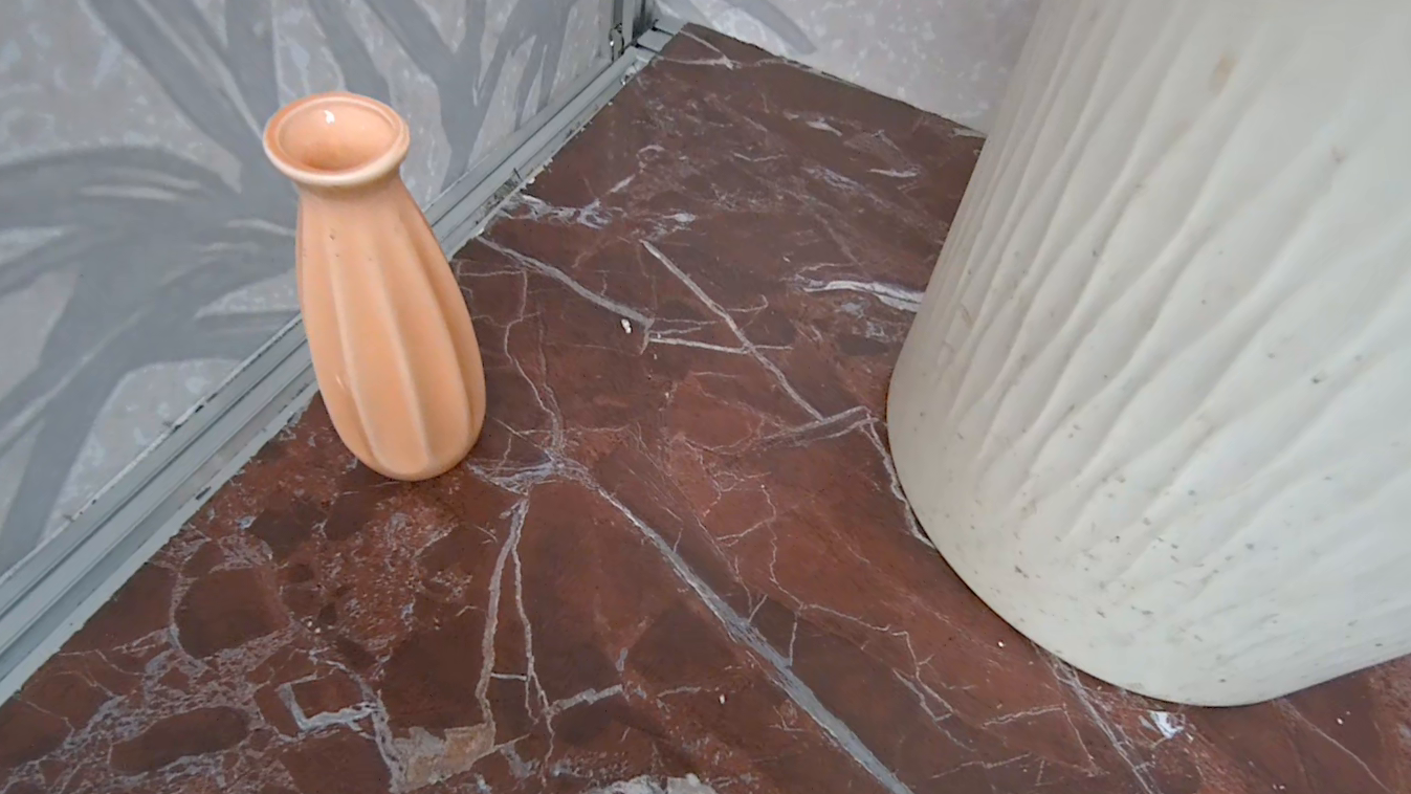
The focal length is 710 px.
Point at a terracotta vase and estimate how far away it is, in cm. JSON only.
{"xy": [377, 289], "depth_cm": 21.7}
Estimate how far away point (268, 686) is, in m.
0.243
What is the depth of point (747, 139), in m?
0.449
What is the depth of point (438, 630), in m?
0.261
